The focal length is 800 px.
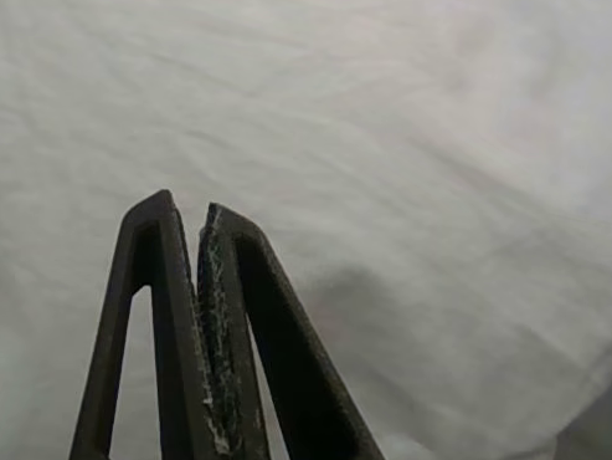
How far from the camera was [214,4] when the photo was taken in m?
0.248

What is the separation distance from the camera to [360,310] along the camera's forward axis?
0.263 metres

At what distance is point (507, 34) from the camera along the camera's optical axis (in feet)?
0.990

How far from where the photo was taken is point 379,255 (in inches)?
10.20

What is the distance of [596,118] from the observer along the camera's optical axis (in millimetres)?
306

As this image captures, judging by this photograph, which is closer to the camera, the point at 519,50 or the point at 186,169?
the point at 186,169

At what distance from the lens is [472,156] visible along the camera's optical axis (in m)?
0.274

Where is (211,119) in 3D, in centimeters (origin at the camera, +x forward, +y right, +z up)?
(24.2, -2.9, 3.3)

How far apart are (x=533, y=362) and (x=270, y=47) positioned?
136 millimetres

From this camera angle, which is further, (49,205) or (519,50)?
(519,50)

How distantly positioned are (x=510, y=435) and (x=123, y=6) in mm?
194

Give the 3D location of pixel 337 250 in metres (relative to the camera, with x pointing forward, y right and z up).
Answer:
(0.255, 0.009, -0.007)

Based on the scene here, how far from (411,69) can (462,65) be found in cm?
2.2

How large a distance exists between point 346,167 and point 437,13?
72 mm

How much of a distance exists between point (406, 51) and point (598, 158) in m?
0.078

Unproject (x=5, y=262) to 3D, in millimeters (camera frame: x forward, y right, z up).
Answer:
(238, -95, -10)

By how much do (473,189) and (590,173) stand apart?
0.159 ft

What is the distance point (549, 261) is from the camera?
281 millimetres

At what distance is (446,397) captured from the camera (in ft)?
0.916

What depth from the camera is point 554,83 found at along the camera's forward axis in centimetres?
30.3
